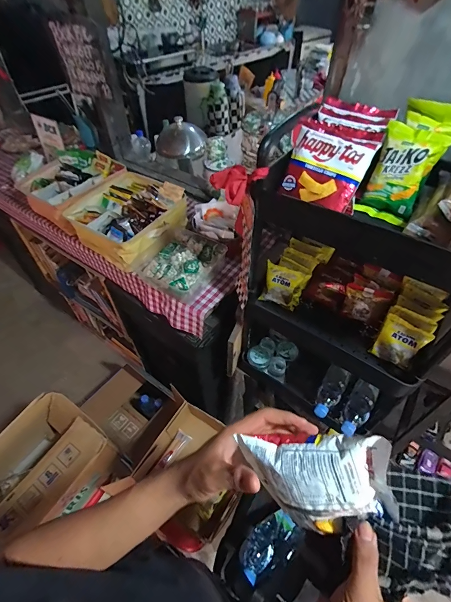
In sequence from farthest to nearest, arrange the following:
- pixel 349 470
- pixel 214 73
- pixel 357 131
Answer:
pixel 214 73, pixel 357 131, pixel 349 470

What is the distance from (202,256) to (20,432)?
723mm

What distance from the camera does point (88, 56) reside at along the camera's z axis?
103.5 centimetres

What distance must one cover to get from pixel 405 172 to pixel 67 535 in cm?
68.9

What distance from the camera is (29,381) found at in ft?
5.611

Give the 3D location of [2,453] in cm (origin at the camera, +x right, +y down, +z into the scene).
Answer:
(-62.4, 42.5, 86.4)

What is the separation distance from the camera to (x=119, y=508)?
0.332 m

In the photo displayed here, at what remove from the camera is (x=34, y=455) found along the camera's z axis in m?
0.921

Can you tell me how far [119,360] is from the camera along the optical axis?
5.859 ft

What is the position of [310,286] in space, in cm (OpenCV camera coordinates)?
(22.4, -3.7, 81.2)

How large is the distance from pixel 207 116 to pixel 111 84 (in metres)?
1.083

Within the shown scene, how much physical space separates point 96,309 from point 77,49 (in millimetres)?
984

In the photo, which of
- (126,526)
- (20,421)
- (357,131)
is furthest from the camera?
(20,421)

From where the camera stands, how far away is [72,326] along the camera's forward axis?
73.27 inches

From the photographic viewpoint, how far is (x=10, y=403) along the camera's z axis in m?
1.649

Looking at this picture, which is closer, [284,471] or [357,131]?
[284,471]

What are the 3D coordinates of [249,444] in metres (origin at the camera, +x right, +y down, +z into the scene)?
(0.024, 0.146, 0.314)

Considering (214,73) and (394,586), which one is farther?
(214,73)

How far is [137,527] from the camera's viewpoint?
33.3cm

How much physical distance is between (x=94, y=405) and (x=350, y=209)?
120.4 cm

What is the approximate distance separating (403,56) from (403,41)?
0.81 inches

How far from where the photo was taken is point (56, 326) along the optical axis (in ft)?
6.090
